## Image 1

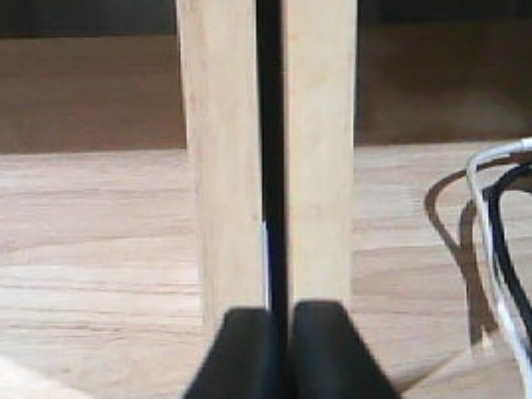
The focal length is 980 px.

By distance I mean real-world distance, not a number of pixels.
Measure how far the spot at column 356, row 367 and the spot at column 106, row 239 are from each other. That's roughly 0.298 metres.
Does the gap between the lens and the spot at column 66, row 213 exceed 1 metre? No
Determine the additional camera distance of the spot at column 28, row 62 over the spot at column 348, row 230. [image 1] I'd say 0.258 metres.
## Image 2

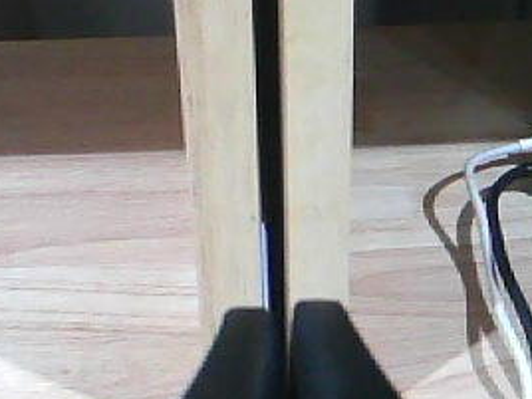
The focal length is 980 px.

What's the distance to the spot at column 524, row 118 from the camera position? About 0.463 metres.
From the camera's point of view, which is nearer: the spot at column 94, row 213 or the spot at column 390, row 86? The spot at column 94, row 213.
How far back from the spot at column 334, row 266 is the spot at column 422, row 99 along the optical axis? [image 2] About 0.221 metres further away.
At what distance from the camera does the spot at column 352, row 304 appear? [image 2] I'd estimate 0.360 metres.
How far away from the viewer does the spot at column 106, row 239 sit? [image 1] The camera is 0.390 metres from the spot at column 106, row 239.
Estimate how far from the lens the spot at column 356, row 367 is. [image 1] The camera is 0.100 metres from the spot at column 356, row 367.
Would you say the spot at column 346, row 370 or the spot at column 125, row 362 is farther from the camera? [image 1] The spot at column 125, row 362 is the more distant one.
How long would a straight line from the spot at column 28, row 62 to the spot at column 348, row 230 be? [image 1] roughly 0.309 metres
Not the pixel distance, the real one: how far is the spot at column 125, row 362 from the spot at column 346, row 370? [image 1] It comes to 0.243 metres.
